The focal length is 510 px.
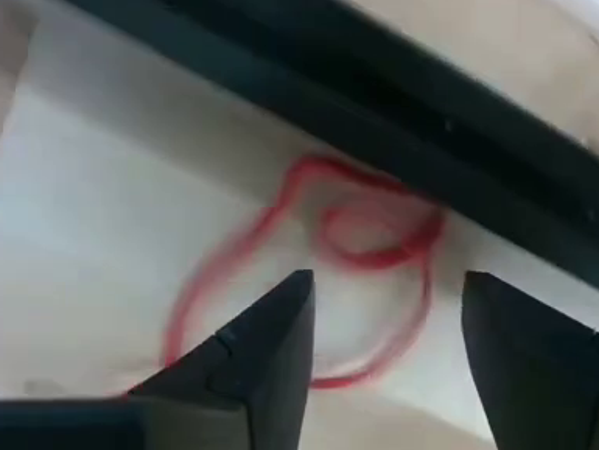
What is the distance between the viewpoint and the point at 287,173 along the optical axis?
0.101 metres

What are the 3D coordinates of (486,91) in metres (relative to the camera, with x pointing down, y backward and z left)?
(-0.021, -0.075, -0.029)

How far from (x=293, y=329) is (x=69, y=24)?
0.220 feet

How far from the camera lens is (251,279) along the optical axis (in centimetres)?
11.2

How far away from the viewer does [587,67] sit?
86 millimetres

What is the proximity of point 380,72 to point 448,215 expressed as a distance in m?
0.039

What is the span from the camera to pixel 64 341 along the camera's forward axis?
122mm

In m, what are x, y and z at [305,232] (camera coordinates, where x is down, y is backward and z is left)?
(0.002, -0.106, -0.002)

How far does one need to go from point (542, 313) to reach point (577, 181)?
23mm

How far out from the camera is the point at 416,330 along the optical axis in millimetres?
114

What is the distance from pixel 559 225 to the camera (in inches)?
3.31

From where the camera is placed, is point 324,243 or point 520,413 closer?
point 520,413

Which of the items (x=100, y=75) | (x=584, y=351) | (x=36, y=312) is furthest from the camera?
(x=36, y=312)

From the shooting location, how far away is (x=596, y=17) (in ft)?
0.278

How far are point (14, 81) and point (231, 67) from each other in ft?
0.153

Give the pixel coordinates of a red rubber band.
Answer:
(385,257)

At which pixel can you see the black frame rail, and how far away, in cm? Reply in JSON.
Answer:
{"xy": [507, 167], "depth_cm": 8.0}

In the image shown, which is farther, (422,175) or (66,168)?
(66,168)

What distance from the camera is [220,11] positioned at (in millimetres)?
74
